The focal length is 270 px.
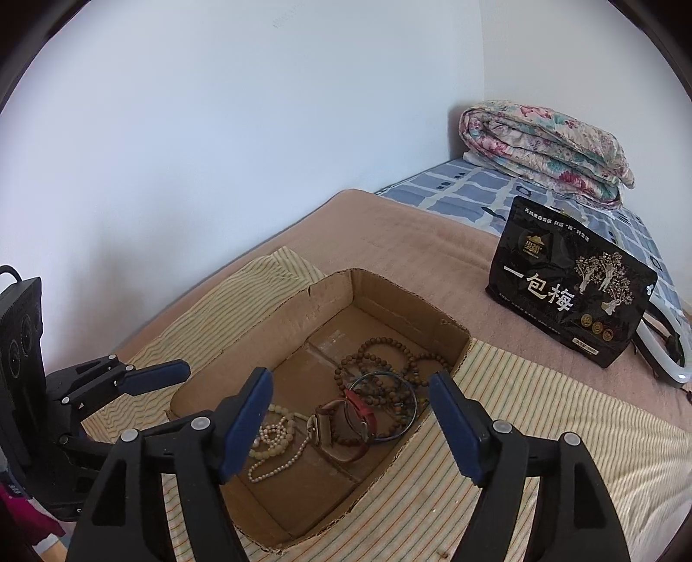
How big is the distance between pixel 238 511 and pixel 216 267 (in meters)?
0.41

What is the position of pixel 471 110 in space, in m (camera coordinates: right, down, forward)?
(0.468, -0.712, 0.734)

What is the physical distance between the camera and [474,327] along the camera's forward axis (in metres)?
0.31

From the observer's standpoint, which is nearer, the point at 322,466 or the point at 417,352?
the point at 322,466

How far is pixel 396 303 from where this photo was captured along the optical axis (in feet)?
0.96

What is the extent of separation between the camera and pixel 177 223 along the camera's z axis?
358mm

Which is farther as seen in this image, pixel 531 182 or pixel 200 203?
pixel 531 182

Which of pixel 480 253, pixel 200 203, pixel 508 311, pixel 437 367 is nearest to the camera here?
pixel 437 367

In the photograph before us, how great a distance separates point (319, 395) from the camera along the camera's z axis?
0.853ft

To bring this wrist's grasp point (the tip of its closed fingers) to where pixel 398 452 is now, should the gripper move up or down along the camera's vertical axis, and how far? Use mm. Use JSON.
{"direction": "down", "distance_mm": 71}

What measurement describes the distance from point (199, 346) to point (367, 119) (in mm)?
616

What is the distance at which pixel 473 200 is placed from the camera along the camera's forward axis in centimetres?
62.5

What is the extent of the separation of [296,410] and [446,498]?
17.0 centimetres

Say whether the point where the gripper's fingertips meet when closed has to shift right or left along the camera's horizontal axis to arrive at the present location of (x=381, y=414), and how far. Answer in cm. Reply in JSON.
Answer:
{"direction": "right", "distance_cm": 3.2}

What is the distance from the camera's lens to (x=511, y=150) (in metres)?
0.75

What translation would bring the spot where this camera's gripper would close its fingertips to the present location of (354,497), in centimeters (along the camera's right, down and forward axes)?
(0.4, 10.8, 2.7)

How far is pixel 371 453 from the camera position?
0.21 m

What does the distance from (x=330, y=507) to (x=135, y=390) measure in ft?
0.60

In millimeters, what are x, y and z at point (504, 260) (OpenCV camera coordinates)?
(210, -53, 308)

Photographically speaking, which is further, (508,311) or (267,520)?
(508,311)

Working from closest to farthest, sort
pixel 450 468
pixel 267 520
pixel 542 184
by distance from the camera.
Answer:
pixel 267 520
pixel 450 468
pixel 542 184

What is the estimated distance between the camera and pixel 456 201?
24.23 inches

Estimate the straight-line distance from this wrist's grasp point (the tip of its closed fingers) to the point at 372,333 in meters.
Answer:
0.18

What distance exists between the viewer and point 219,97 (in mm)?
294

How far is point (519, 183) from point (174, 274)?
105.9 cm

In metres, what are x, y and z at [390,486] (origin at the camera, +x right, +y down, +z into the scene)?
(0.039, 0.164, 0.190)

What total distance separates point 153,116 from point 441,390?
1.499 feet
